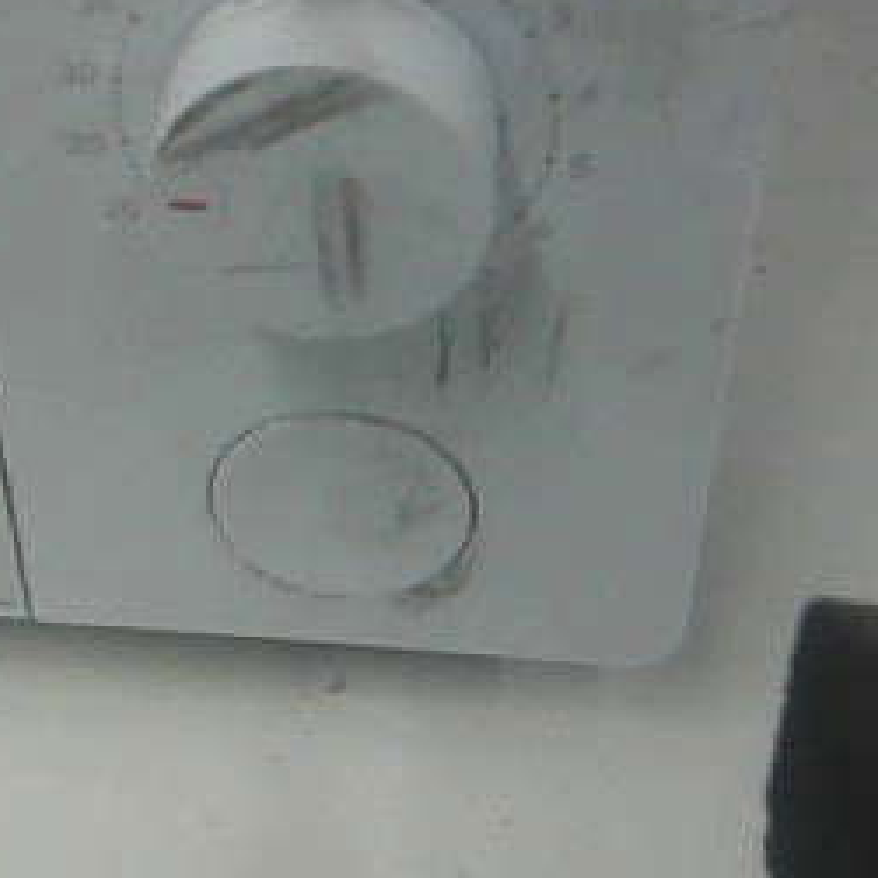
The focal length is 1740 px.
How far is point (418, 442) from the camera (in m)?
0.223
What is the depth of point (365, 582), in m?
0.241
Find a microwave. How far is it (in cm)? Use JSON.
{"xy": [29, 64], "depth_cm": 19.5}
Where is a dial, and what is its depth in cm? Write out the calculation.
Location: (323, 152)
Opposite edges: (152, 157), (498, 157)
Size in pixels = 498 - 152 = 346 px
Actual size ≈ 3.5 cm
Distance = focal length · actual size / size in pixels = 1740 · 3.5 / 346 = 17.6 cm
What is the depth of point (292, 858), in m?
0.245
